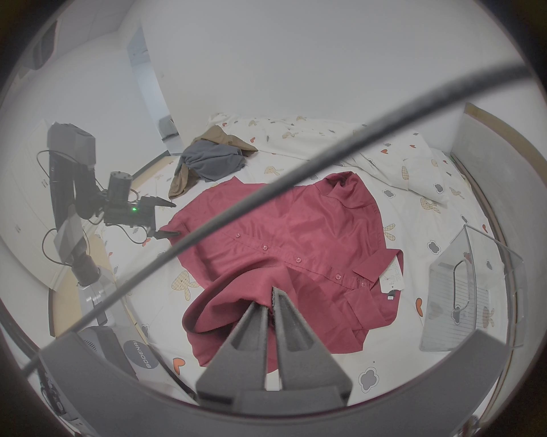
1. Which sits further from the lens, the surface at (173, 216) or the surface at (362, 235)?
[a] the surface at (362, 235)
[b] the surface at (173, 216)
b
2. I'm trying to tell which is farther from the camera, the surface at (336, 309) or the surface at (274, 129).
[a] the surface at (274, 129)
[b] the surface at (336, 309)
a
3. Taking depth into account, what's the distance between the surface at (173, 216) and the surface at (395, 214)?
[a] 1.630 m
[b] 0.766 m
b
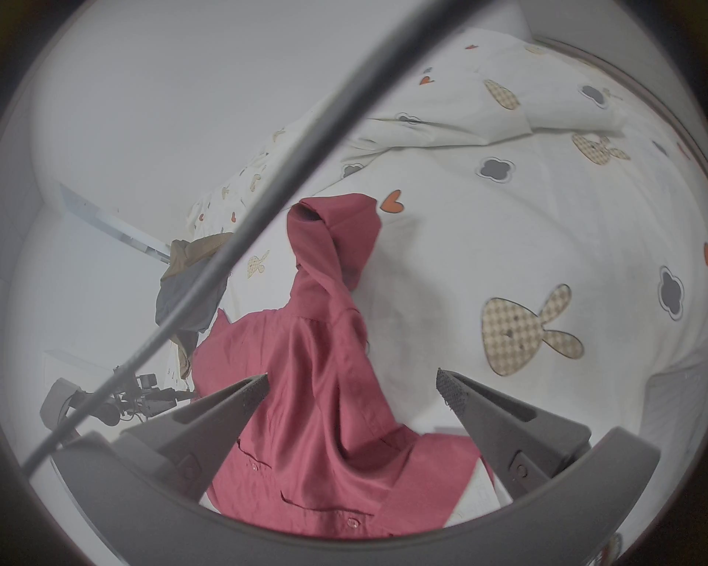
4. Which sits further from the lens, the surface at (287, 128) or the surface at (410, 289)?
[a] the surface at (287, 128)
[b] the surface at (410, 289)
a
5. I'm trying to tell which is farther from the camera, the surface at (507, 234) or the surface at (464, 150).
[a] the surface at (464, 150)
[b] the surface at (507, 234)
a
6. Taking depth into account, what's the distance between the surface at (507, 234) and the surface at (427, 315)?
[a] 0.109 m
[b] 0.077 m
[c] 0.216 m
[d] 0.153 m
a
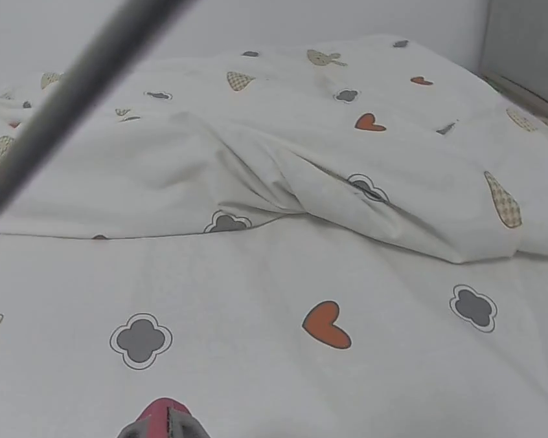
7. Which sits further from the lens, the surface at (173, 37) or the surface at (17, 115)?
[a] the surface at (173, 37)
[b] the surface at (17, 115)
a
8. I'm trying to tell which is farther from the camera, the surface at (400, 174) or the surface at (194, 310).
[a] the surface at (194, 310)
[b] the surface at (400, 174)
b
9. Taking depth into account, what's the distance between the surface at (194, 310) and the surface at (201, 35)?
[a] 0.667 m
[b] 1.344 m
a
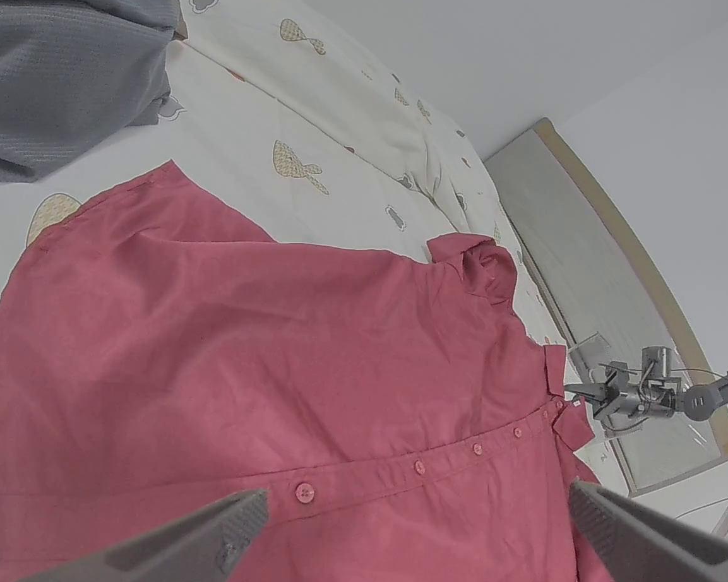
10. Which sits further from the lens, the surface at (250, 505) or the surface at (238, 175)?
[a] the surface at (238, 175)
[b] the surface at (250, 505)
a
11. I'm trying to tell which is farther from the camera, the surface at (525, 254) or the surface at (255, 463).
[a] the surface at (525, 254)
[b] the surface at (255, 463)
a
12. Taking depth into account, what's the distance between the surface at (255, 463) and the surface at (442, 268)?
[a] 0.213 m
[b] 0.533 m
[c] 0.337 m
c
